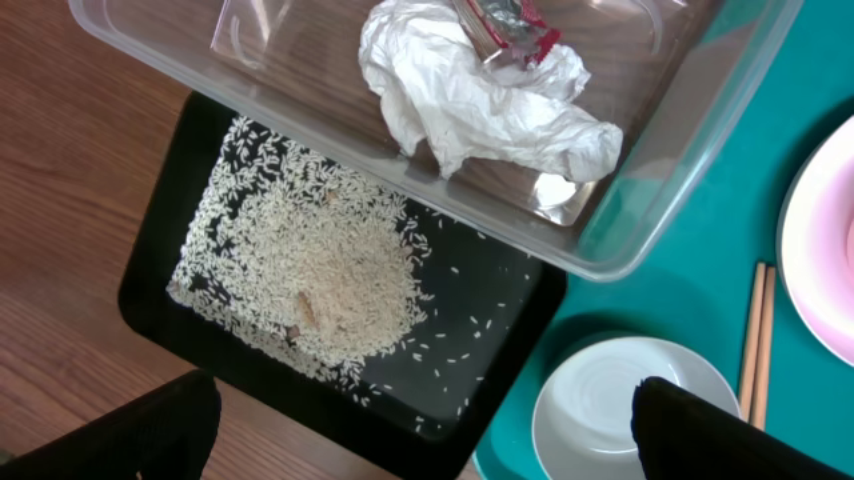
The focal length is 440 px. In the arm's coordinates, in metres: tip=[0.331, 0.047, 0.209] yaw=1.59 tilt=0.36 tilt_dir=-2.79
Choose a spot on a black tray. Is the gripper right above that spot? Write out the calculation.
Black tray: pixel (505, 278)
Where the gripper would land: (465, 253)
Error right in the image ≈ 0.028 m
Error up in the image ≈ -0.017 m
Image right, in the arm's axes = (cos(yaw), sin(yaw)) = (cos(1.59), sin(1.59)) = (-0.019, 1.000)
Image up, in the arm's axes = (-sin(yaw), cos(yaw)) = (-1.000, -0.019)
Move = error right × image right + error up × image up = 0.028 × (-0.019, 1.000) + (-0.017) × (-1.000, -0.019) = (0.016, 0.028) m
Goal = tip + move = (0.331, 0.047) + (0.016, 0.028) = (0.347, 0.075) m
Length of the move = √(0.016² + 0.028²) = 0.032 m
Lined up (within 0.02 m)? 0.032 ≥ 0.02, so no
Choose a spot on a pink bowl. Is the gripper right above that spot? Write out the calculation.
Pink bowl: pixel (817, 226)
Where the gripper would land: (465, 253)
Error right in the image ≈ 0.215 m
Error up in the image ≈ 0.025 m
Image right, in the arm's axes = (cos(yaw), sin(yaw)) = (cos(1.59), sin(1.59)) = (-0.019, 1.000)
Image up, in the arm's axes = (-sin(yaw), cos(yaw)) = (-1.000, -0.019)
Move = error right × image right + error up × image up = 0.215 × (-0.019, 1.000) + 0.025 × (-1.000, -0.019) = (-0.029, 0.215) m
Goal = tip + move = (0.331, 0.047) + (-0.029, 0.215) = (0.302, 0.262) m
Length of the move = √((-0.029)² + 0.215²) = 0.217 m
Lined up (within 0.02 m)? 0.217 ≥ 0.02, so no
